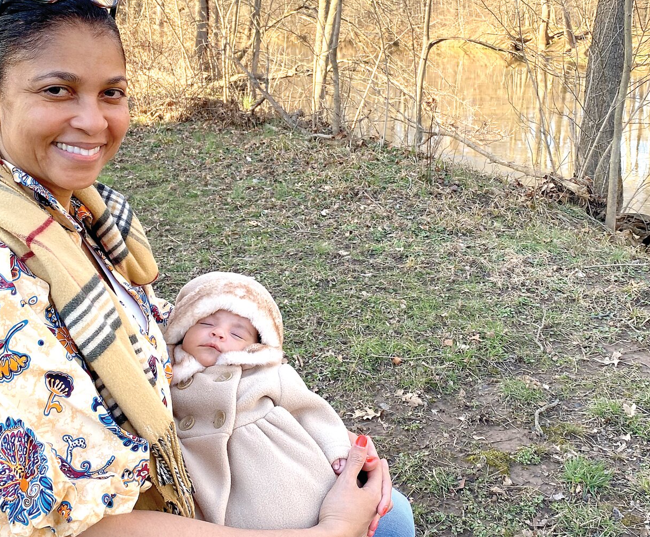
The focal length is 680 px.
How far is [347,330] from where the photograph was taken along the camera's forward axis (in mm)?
4277

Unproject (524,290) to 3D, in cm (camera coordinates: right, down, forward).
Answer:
(137, 15, 473)

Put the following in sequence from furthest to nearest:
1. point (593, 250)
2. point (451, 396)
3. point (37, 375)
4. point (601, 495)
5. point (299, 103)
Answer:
point (299, 103) → point (593, 250) → point (451, 396) → point (601, 495) → point (37, 375)

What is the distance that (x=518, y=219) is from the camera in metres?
6.05

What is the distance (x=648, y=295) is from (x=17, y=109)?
172 inches

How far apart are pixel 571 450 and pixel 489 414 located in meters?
0.45

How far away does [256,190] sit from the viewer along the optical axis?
7057mm

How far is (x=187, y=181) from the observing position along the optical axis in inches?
291

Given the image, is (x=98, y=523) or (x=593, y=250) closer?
(x=98, y=523)

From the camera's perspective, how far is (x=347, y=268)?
5.19m

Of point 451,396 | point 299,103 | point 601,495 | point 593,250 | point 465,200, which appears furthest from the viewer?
point 299,103

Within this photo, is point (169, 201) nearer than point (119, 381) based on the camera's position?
No

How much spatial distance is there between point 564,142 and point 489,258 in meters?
6.10

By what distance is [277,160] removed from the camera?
25.9 feet

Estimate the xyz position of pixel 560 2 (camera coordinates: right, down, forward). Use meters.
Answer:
(2.26, -2.55, 6.65)

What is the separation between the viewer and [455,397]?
3642 mm

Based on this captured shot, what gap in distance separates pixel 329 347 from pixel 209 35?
7.48 m

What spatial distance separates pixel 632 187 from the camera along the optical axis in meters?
9.26

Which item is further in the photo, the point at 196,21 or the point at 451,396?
the point at 196,21

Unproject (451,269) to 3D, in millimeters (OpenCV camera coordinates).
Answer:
(931, 11, 5058)

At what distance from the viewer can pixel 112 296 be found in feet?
4.33

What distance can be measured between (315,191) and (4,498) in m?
5.87

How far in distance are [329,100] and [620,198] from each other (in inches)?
170
